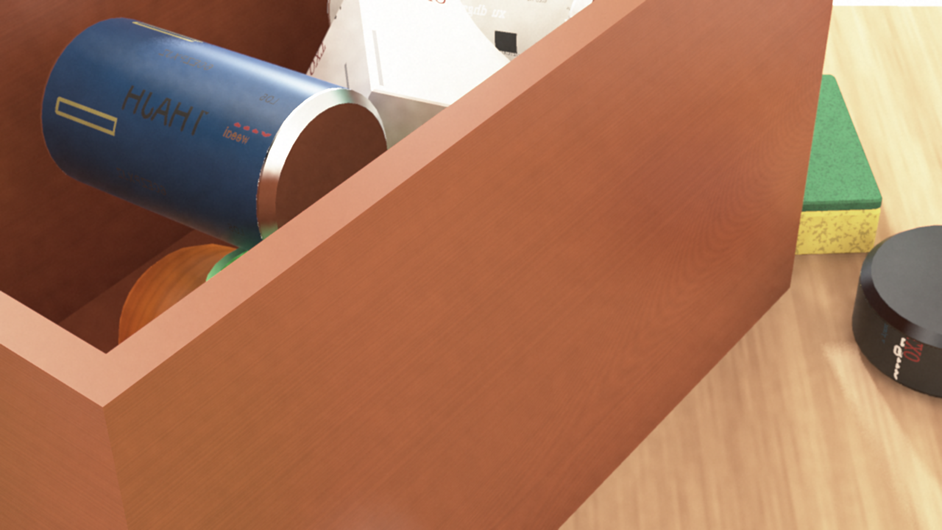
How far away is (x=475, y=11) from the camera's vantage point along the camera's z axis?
2.180 feet

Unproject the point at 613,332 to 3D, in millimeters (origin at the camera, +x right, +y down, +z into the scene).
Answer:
(53, 25, 618)

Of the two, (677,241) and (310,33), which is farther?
(310,33)

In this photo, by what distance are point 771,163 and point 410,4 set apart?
0.162 metres

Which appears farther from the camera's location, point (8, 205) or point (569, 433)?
point (8, 205)

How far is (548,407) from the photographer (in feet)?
1.961

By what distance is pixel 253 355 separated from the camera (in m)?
0.434

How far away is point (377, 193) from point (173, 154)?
14.6 centimetres

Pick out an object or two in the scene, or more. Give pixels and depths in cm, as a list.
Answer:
- can [201,129]: 57.0 cm

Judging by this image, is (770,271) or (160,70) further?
(770,271)

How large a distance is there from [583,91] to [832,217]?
0.276 meters

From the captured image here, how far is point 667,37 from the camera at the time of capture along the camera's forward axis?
0.558 metres

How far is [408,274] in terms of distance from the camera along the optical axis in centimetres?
48.1

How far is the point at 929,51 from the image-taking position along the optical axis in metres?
0.917

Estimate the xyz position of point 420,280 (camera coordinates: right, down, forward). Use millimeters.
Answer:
(-15, 4, 488)

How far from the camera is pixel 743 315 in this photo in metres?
0.726

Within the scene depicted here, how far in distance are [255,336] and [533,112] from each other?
4.84 inches

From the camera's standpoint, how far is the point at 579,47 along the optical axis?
51.2cm
